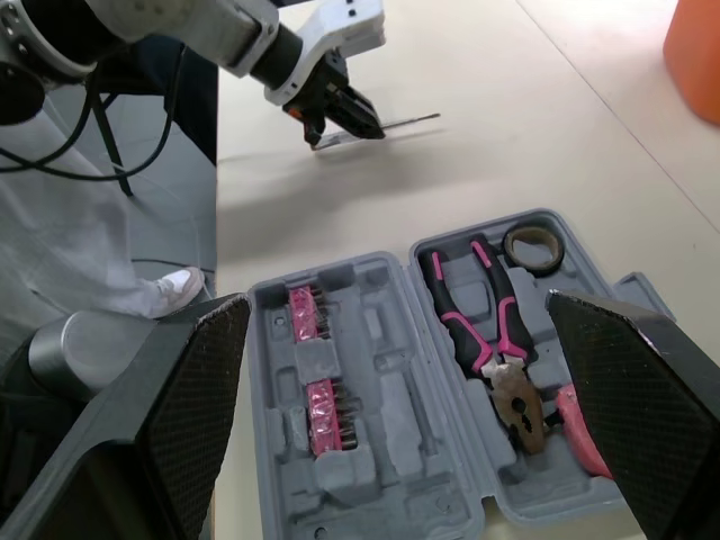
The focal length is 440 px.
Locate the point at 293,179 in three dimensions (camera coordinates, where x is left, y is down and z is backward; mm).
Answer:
(66, -89, -427)

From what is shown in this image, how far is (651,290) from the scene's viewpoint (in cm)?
27.5

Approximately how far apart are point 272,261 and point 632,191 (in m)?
0.305

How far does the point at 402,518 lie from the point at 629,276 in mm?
205

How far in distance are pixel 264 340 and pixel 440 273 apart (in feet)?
0.444

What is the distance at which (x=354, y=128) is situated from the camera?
412mm

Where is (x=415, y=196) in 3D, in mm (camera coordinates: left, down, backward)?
(-48, -67, -392)

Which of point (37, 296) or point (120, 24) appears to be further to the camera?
point (37, 296)

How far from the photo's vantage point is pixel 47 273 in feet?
2.647

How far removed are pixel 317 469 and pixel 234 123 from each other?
38.7cm

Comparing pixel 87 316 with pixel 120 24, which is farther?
pixel 87 316

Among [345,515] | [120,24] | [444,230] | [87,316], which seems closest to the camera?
[345,515]

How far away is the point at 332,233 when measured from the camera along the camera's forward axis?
380 millimetres

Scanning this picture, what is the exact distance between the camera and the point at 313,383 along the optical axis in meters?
0.286

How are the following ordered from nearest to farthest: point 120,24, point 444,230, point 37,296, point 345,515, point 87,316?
point 345,515 < point 120,24 < point 444,230 < point 87,316 < point 37,296

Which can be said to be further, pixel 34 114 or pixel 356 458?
pixel 34 114

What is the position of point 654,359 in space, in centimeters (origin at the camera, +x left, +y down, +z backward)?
(-4.4, 1.3, -6.6)

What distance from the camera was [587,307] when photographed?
0.084m

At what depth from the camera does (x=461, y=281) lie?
1.064ft

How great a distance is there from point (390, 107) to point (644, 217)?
0.265 meters

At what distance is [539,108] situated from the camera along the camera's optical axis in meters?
0.441

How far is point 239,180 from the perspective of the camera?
0.437 m

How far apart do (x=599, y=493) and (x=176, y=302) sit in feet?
3.714
